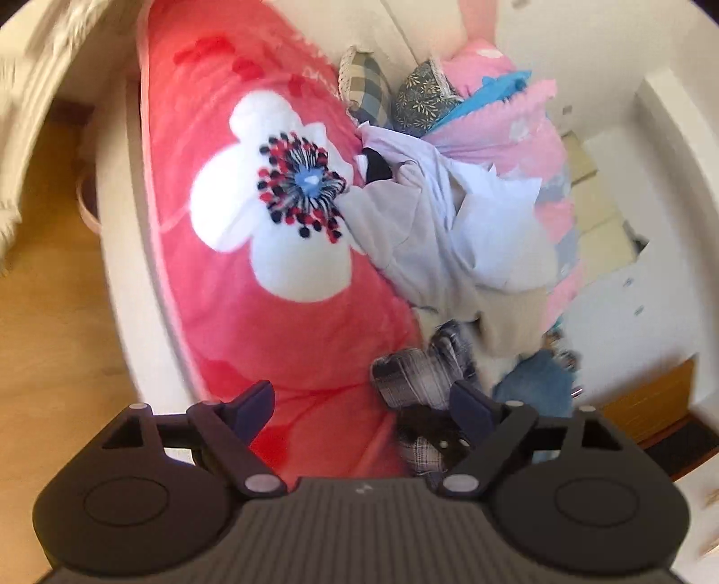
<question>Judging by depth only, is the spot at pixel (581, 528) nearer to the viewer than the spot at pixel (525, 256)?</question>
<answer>yes</answer>
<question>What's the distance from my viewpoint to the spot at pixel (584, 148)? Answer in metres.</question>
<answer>2.120</answer>
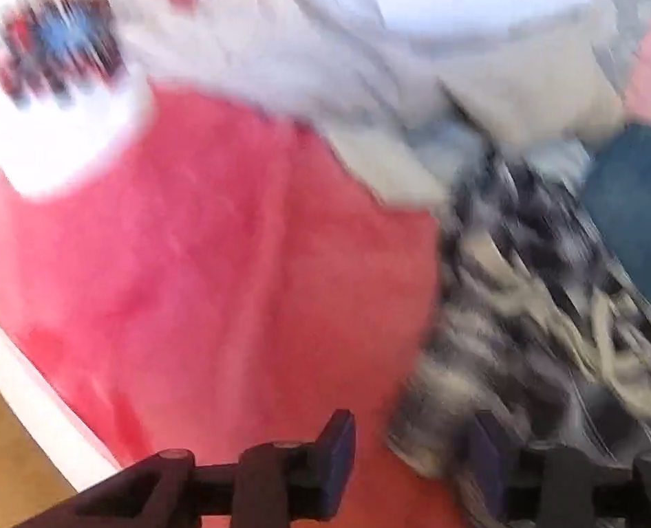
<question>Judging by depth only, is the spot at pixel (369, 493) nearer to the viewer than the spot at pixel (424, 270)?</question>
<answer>yes</answer>
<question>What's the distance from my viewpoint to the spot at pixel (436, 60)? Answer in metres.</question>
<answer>0.348</answer>
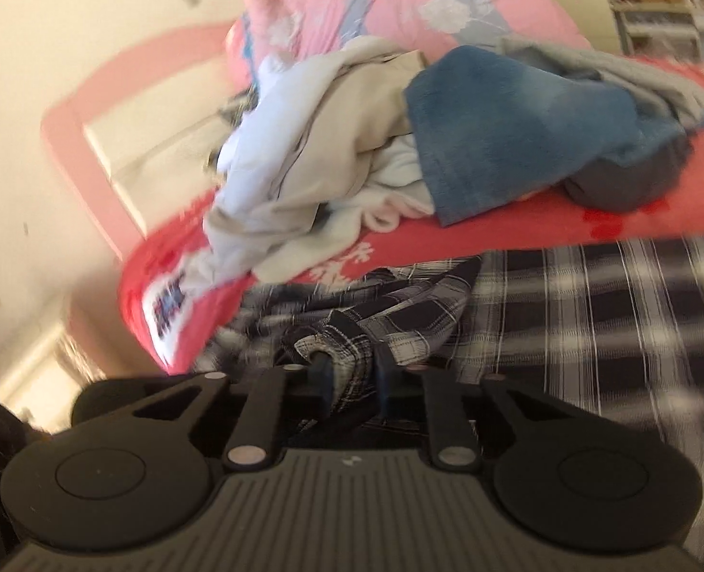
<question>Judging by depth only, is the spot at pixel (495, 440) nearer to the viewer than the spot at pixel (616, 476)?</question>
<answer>no</answer>
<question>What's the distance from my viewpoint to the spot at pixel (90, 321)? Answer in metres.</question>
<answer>0.885</answer>
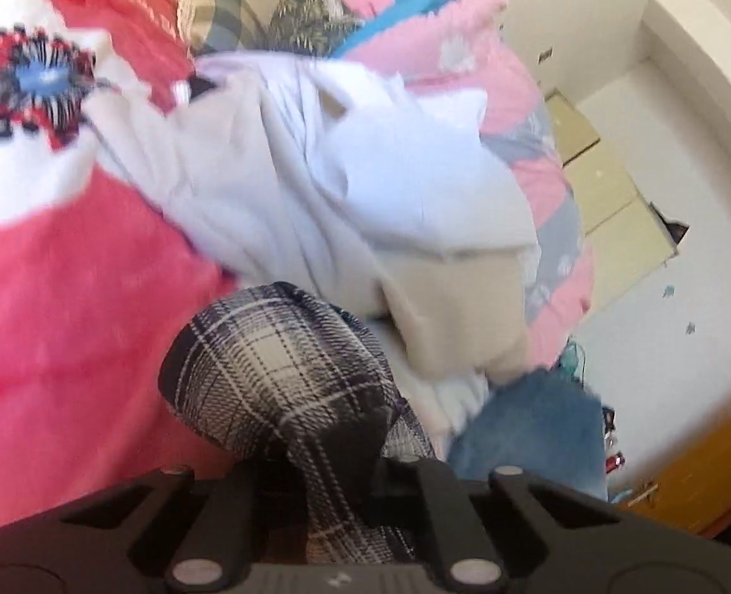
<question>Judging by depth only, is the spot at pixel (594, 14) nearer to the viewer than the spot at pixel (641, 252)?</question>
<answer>yes</answer>
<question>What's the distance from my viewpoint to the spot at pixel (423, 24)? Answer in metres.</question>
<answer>0.671</answer>
